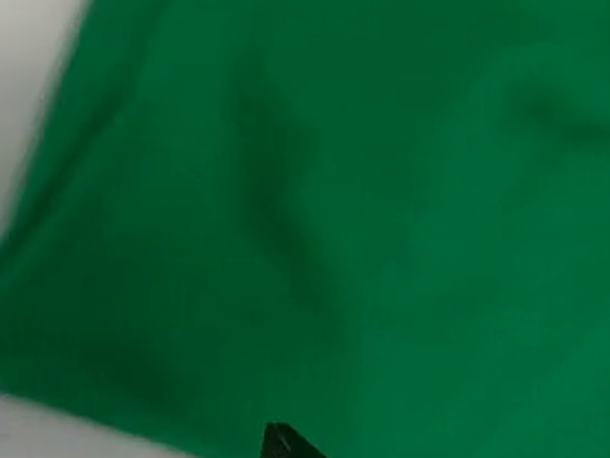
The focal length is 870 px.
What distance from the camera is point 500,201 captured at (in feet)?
0.936

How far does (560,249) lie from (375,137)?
84mm

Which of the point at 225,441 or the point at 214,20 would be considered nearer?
the point at 214,20

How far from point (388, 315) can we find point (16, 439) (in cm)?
11.8

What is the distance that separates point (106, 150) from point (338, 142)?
0.225 ft

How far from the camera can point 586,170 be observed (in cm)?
30.0

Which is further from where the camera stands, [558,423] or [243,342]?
[558,423]

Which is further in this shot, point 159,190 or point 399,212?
point 399,212

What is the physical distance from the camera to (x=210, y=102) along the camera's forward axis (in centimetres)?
22.8

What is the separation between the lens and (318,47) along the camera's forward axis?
0.791 feet

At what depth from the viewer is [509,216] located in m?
0.288

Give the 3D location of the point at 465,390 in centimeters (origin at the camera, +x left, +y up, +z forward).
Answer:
(-5.2, -5.4, 29.5)

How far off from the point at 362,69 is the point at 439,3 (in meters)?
0.029

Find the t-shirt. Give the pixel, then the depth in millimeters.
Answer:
(415, 153), 266 millimeters

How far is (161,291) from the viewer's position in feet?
0.750

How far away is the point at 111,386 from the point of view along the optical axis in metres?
0.228

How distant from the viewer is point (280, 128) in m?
0.240

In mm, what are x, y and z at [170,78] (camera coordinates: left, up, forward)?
(34, 38, 221)
